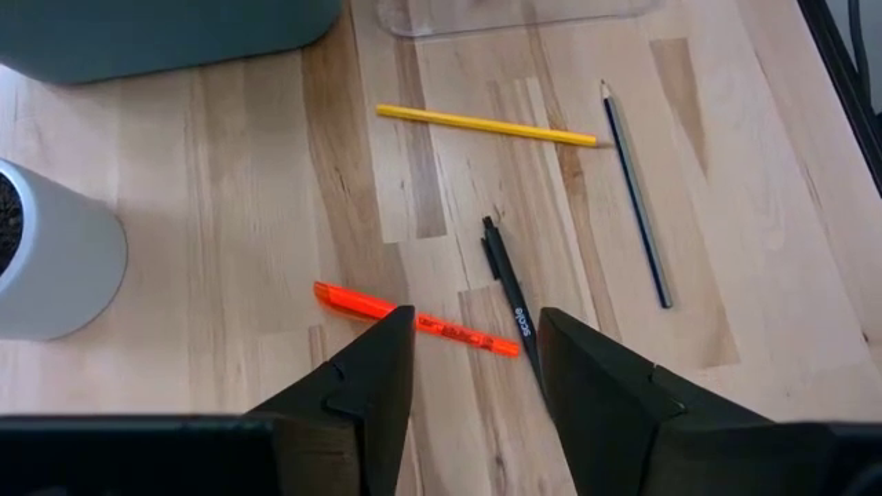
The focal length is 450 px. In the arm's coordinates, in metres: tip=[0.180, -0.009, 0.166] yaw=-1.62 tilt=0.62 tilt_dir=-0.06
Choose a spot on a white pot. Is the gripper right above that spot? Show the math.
White pot: pixel (48, 255)
Going straight down, the gripper lands at: (457, 359)
Offset right in the picture ≈ -0.222 m
Offset up in the picture ≈ 0.051 m
Picture right, in the arm's axes = (cos(yaw), sin(yaw)) = (cos(-1.62), sin(-1.62)) = (-0.049, -0.999)
Picture up, in the arm's axes = (-sin(yaw), cos(yaw)) = (0.999, -0.049)
Move = offset right · picture right + offset up · picture up = -0.222 · (-0.049, -0.999) + 0.051 · (0.999, -0.049) = (0.062, 0.219) m
New position = tip + move = (0.180, -0.009) + (0.062, 0.219) = (0.242, 0.210) m
Distance to move = √(0.062² + 0.219²) = 0.228 m
Lined up (within 0.02 m)? 0.228 ≥ 0.02, so no
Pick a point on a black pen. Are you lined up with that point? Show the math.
Black pen: pixel (509, 291)
Going straight down, the gripper lands at: (457, 359)
Offset right in the picture ≈ 0.034 m
Offset up in the picture ≈ 0.044 m
Picture right, in the arm's axes = (cos(yaw), sin(yaw)) = (cos(-1.62), sin(-1.62)) = (-0.049, -0.999)
Picture up, in the arm's axes = (-sin(yaw), cos(yaw)) = (0.999, -0.049)
Move = offset right · picture right + offset up · picture up = 0.034 · (-0.049, -0.999) + 0.044 · (0.999, -0.049) = (0.042, -0.036) m
New position = tip + move = (0.180, -0.009) + (0.042, -0.036) = (0.222, -0.045) m
Distance to move = √(0.042² + (-0.036)²) = 0.055 m
Lined up (within 0.02 m)? 0.055 ≥ 0.02, so no
